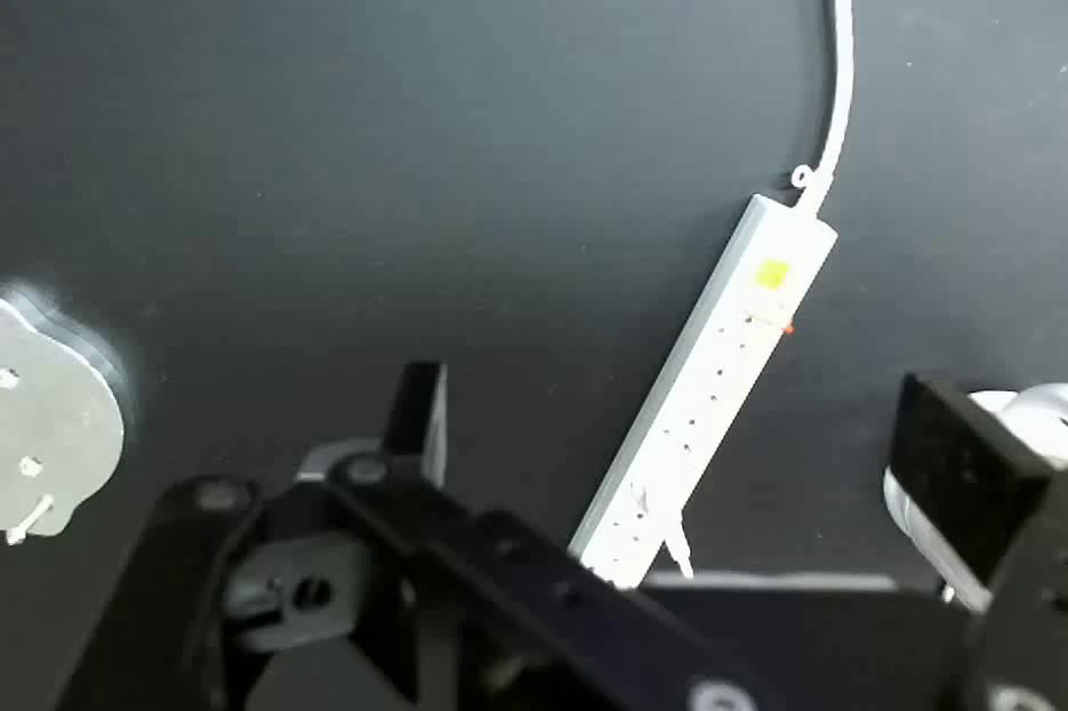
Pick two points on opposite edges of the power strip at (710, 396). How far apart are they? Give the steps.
True size ≈ 5.9 cm
Endpoints: (661, 371), (738, 411)
Apparent size = √((738 - 661)² + (411 - 371)²) = 87 px
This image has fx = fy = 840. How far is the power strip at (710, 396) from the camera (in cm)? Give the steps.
Depth = focal length · true size / apparent size = 840 · 5.9 / 87 = 57.0 cm
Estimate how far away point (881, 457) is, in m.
0.634
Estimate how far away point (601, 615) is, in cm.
8.1
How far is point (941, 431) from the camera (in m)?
0.143
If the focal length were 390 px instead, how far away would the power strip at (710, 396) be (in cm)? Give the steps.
Depth = focal length · true size / apparent size = 390 · 5.9 / 87 = 26.4 cm
